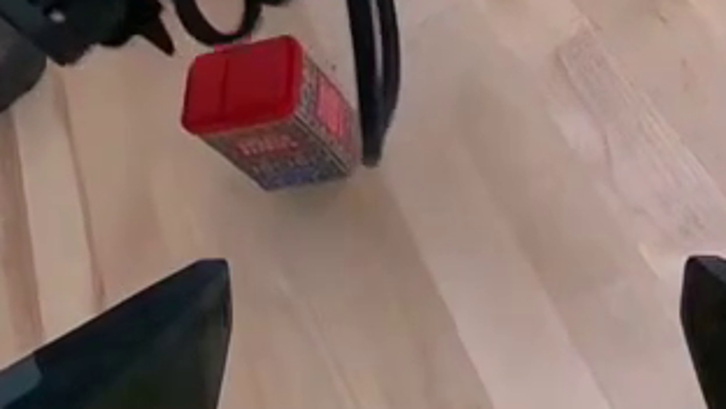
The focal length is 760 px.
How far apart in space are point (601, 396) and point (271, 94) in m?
0.207

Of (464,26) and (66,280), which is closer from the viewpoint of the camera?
(464,26)

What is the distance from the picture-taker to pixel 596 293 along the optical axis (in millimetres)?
350

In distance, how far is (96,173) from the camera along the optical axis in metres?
0.508

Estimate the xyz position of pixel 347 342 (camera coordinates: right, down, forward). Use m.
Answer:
(-0.008, 0.070, 0.391)

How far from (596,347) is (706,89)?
139mm

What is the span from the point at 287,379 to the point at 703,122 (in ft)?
0.809

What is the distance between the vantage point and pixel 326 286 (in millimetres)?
408

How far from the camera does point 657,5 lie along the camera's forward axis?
391 millimetres

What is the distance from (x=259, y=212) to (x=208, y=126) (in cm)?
8.0

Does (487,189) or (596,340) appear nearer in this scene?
(596,340)

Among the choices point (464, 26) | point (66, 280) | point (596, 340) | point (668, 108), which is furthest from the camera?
point (66, 280)

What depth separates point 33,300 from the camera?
487 millimetres

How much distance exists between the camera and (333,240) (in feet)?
1.366

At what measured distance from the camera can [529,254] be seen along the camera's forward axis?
1.213 ft

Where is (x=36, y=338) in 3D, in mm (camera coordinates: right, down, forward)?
(-203, 82, 475)

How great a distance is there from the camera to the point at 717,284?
0.095 m

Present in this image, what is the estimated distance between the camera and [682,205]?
0.349 m

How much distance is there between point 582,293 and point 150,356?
30.2 cm

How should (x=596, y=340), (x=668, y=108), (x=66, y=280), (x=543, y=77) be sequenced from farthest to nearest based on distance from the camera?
1. (x=66, y=280)
2. (x=543, y=77)
3. (x=668, y=108)
4. (x=596, y=340)

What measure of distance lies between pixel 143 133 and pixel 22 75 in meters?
0.129

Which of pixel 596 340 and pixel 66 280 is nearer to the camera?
pixel 596 340

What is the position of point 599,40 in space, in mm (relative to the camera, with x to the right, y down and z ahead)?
(128, -89, 397)
